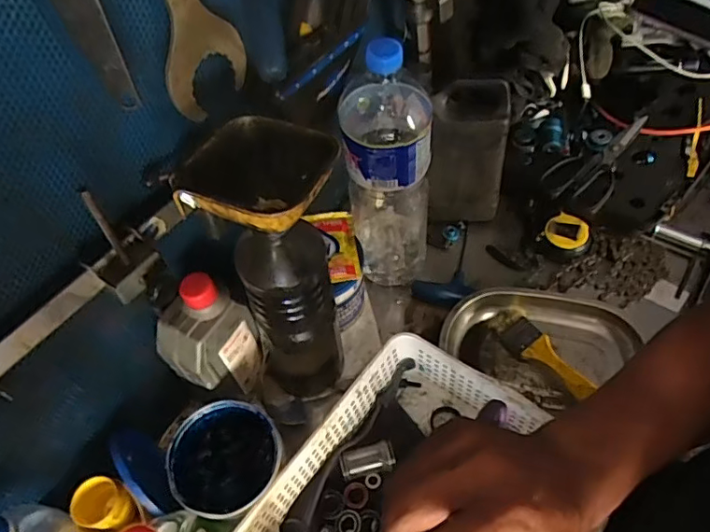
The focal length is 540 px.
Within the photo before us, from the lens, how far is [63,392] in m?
0.462

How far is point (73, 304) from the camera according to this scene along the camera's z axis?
0.401m

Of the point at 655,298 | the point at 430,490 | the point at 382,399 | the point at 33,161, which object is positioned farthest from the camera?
the point at 655,298

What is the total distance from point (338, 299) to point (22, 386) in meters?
0.295

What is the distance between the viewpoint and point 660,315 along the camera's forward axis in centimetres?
61.1

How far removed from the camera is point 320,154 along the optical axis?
0.394 meters

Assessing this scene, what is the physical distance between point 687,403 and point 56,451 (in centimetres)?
49.8

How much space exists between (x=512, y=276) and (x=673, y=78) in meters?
0.341

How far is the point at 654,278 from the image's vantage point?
0.639 meters

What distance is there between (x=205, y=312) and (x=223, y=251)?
5.8cm

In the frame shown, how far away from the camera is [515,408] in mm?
499

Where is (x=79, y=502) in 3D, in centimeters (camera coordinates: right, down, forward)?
(-23.8, 20.6, 47.1)

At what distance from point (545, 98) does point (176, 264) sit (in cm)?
56.1

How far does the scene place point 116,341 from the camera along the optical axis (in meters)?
0.489

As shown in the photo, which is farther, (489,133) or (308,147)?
(489,133)

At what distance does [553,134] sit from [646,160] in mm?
118

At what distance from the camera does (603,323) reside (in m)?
0.590

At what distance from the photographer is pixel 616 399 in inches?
13.30

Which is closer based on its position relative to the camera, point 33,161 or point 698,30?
point 33,161

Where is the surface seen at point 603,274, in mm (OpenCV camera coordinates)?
(304, 11, 652)

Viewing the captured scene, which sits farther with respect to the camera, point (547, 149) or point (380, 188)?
point (547, 149)

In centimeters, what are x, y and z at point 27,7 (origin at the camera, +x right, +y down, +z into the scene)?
(-18.8, -14.8, 32.6)

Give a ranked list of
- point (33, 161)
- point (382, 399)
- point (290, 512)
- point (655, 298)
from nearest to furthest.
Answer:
point (33, 161) → point (290, 512) → point (382, 399) → point (655, 298)
